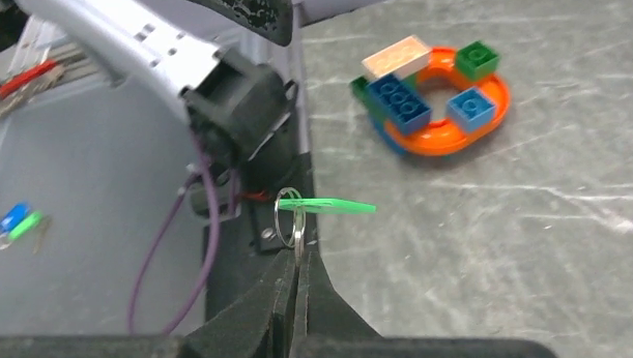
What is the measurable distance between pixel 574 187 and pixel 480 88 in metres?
0.135

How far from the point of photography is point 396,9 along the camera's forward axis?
610 millimetres

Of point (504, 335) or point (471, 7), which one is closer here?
point (504, 335)

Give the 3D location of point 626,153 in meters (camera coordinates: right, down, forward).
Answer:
(0.279, -0.023, 0.403)

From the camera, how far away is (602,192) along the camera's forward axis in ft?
1.277

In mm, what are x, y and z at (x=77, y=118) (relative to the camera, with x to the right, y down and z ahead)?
(-364, -92, 687)

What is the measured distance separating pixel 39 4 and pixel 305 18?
361mm

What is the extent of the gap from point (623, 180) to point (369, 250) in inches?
9.09

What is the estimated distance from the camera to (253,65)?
0.400 metres

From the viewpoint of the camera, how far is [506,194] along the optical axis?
0.416m

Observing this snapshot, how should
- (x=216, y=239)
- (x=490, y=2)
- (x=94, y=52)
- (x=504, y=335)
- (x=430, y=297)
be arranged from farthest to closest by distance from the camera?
(x=94, y=52) > (x=490, y=2) > (x=216, y=239) > (x=430, y=297) > (x=504, y=335)

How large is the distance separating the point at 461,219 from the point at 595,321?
0.132m

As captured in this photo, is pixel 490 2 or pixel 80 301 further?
pixel 490 2

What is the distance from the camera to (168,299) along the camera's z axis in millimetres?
457

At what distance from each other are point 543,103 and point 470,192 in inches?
4.99

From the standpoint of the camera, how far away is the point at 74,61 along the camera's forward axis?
2.587 ft

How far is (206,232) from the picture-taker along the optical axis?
0.489 metres

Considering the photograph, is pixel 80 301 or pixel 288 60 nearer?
pixel 80 301

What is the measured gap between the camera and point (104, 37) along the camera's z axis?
1.305 feet

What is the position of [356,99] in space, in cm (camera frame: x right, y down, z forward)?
(4.8, -9.3, 54.0)

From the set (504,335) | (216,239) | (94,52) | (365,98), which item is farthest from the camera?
(94,52)

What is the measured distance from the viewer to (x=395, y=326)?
0.377 meters

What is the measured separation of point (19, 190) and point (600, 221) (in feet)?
2.336
